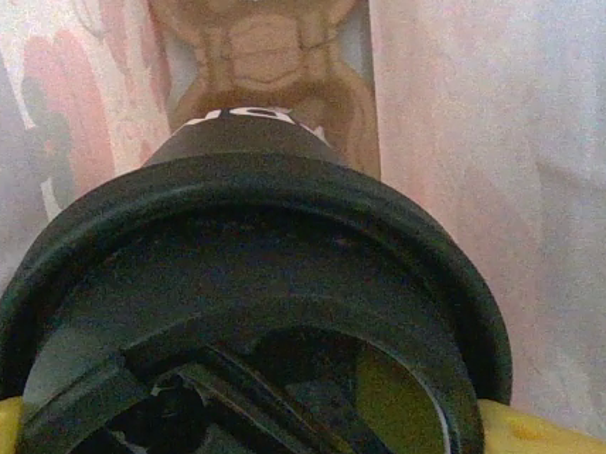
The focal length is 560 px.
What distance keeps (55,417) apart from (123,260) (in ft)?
0.071

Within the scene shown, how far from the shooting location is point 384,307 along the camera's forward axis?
6.9 centimetres

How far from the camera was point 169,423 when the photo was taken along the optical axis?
71mm

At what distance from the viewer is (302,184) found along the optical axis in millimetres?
74

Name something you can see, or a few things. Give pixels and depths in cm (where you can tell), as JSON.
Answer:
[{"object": "brown cardboard insert", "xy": [258, 7]}, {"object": "black-lidded takeout coffee cup", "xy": [251, 361], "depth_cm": 7.0}]

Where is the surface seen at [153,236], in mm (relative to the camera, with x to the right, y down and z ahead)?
(-21, 1, 76)

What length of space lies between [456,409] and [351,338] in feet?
0.057

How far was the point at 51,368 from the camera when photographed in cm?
6.8

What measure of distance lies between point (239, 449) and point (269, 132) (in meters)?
0.063

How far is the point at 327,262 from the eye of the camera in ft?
0.236

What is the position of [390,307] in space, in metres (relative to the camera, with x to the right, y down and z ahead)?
(0.011, 0.010, 0.070)

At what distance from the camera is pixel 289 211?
78 millimetres

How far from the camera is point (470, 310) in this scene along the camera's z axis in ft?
0.284

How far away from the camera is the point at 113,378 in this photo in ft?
0.207

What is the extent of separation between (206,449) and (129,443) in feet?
0.034
